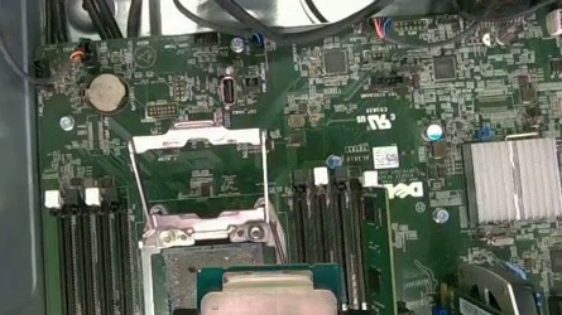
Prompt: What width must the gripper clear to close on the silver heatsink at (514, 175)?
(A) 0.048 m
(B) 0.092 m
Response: A

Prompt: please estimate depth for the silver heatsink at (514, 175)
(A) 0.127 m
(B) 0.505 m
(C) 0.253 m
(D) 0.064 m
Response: C

